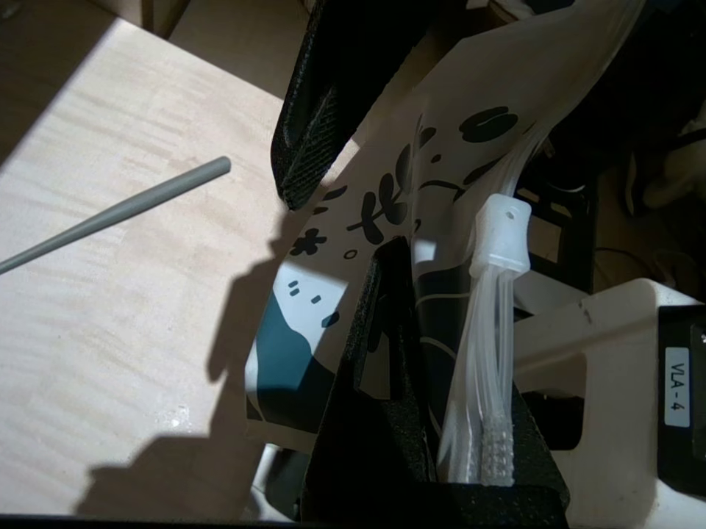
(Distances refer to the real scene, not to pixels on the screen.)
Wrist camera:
The distance of the spot at pixel (566, 246) from the spot at pixel (132, 333) is about 478 mm.
The distance of the slim grey toothbrush seen at (129, 208) from the spot at pixel (92, 74) is about 104 mm.
The distance of the spot at pixel (662, 262) from the spot at pixel (173, 48) is about 1712 mm.
The distance of the spot at pixel (126, 379) from the spot at pixel (117, 88) is about 197 mm.
From the lens, the spot at pixel (566, 246) is about 562 mm away.
